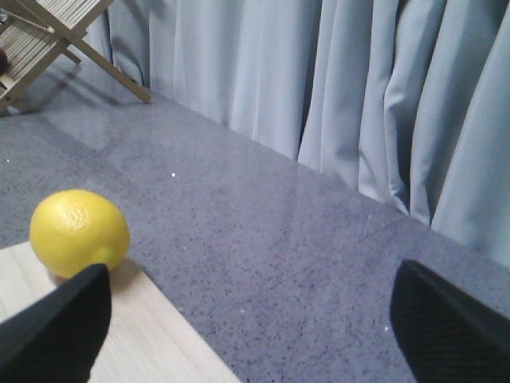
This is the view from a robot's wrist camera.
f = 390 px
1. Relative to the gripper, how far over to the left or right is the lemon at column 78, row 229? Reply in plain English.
The left/right displacement of the lemon at column 78, row 229 relative to the tool tip is 126 millimetres left.
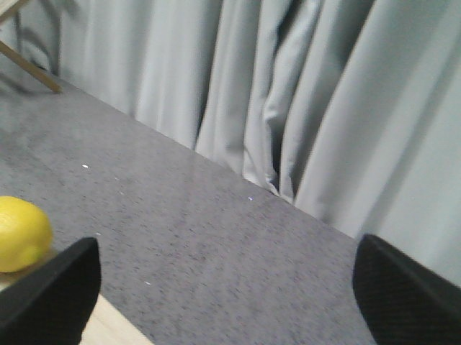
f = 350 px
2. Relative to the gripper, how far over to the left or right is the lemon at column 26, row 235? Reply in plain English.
The left/right displacement of the lemon at column 26, row 235 relative to the tool tip is 176 millimetres left.
